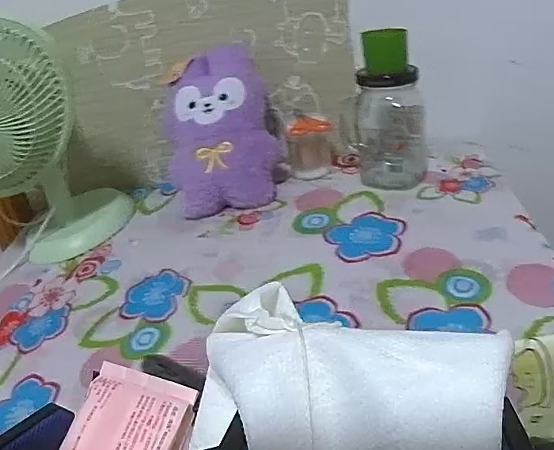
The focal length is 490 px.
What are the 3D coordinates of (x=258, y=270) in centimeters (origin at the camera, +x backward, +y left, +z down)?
(-47.9, 1.8, 4.4)

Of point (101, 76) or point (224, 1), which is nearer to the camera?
point (224, 1)

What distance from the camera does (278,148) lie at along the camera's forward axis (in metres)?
0.607

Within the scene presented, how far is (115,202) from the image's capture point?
66.2 centimetres

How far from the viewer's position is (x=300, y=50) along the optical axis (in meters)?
0.643

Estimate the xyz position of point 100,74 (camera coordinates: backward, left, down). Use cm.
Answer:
(-67.0, 26.8, -22.4)

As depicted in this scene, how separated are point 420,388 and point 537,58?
26.77 inches

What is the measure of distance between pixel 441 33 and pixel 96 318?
0.558 m

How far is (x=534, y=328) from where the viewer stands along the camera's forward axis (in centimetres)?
33.2

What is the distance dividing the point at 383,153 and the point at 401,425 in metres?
0.489

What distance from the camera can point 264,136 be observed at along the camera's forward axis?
0.597 meters

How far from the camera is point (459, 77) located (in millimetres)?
639

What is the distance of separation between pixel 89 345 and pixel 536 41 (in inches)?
26.92

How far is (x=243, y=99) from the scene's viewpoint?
594 mm

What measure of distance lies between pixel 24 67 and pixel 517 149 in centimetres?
68.0

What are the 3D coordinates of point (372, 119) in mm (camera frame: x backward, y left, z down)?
(-544, -105, -123)

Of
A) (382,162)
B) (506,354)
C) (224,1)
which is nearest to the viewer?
(506,354)

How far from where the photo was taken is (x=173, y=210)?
645 mm

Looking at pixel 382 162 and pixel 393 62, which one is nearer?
pixel 393 62

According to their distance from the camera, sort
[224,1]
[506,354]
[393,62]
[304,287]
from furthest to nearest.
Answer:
[224,1]
[393,62]
[304,287]
[506,354]

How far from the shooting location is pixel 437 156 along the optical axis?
63.7 cm

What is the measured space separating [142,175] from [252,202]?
0.792ft

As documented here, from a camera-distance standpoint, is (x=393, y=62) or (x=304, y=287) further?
(x=393, y=62)
